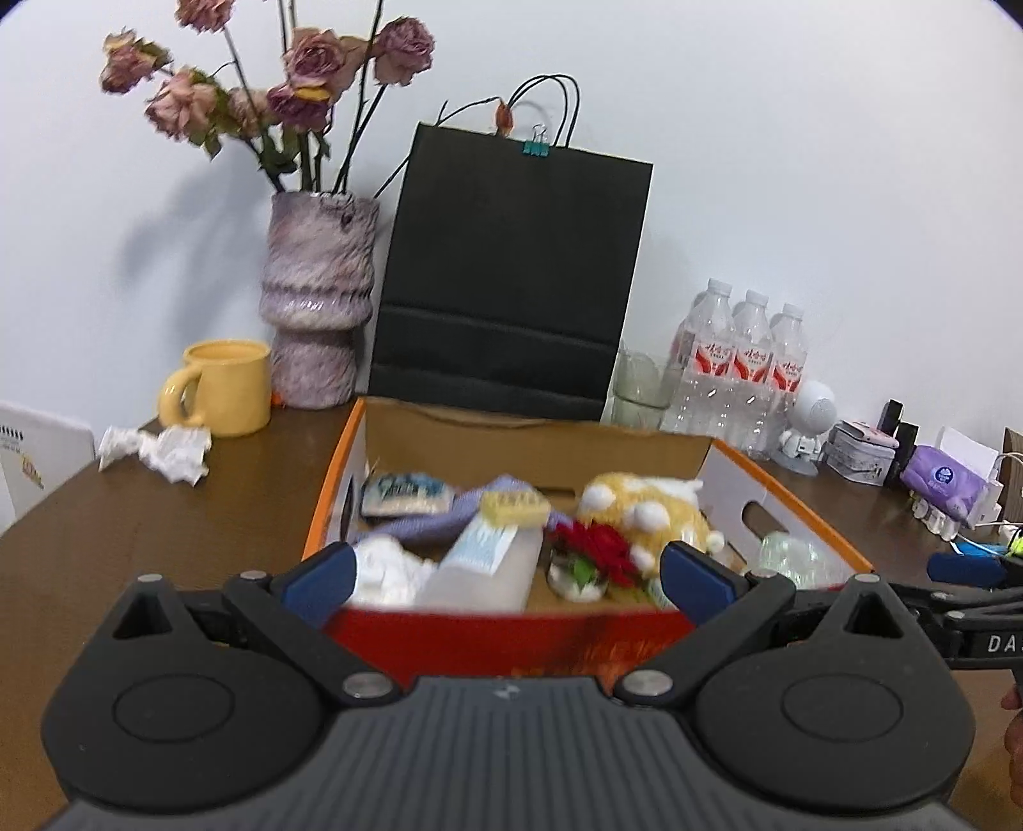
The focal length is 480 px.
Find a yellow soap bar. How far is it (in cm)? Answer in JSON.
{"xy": [523, 509], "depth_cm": 24.2}
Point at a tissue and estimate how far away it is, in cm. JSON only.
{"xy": [176, 454], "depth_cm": 32.9}
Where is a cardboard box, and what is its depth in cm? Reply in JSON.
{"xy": [467, 448], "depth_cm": 38.8}
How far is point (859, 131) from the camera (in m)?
0.481
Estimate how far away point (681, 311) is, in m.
0.596
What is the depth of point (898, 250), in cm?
55.2
